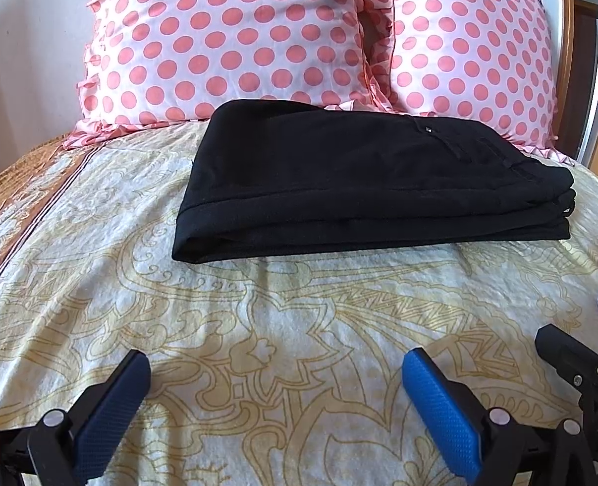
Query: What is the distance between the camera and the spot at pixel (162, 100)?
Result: 36.4cm
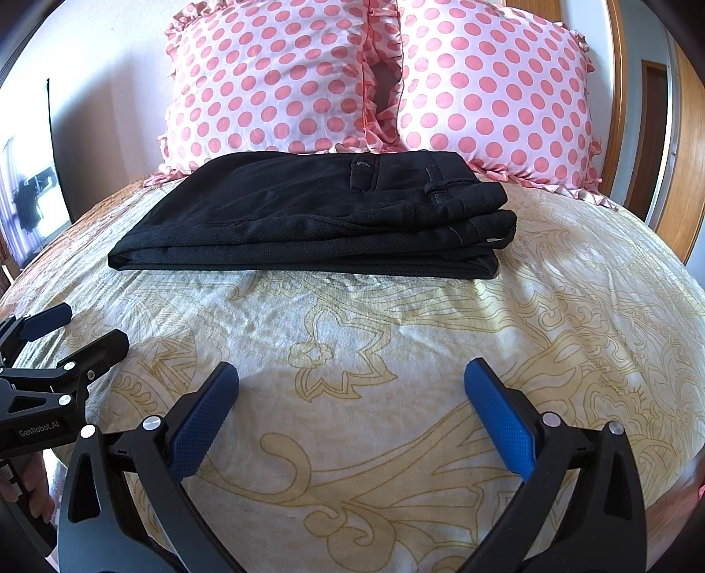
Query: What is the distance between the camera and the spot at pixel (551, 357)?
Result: 11.0cm
